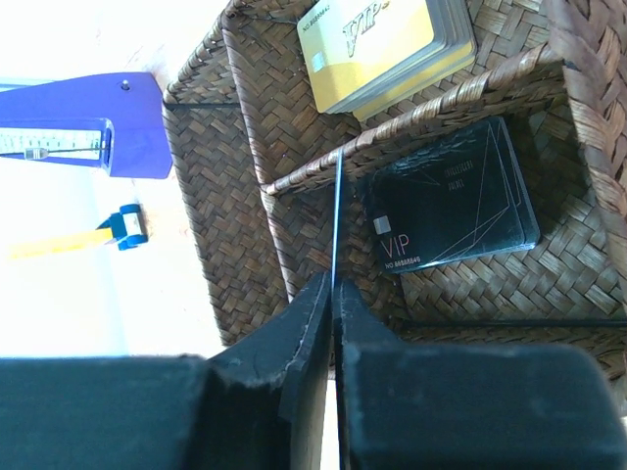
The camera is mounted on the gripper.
(1) How far back from the lens is the basket at (625, 147) in cm? Digits only.
Solution: 10.2
(2) I need to know which of the surface at (505, 93) and the surface at (537, 234) is farther from the camera.
Solution: surface at (537, 234)
(3) the surface at (346, 139) further from lens than the surface at (3, 247)
Yes or no?
Solution: no
(4) Give the depth of the surface at (69, 259) relative to the camera. Report lengths in cm. Digits only.
Solution: 91.5
(5) How far apart are the basket at (625, 147) and the surface at (346, 139) in real space, point to point in cm? Digits only.
Solution: 16.6
(6) How far apart are the surface at (3, 247) and the surface at (537, 234) in real space, point to point in cm? Digits only.
Solution: 97.5
(7) Along the viewing direction, how far away is the surface at (522, 246) in cm? Digits only.
Solution: 16.7
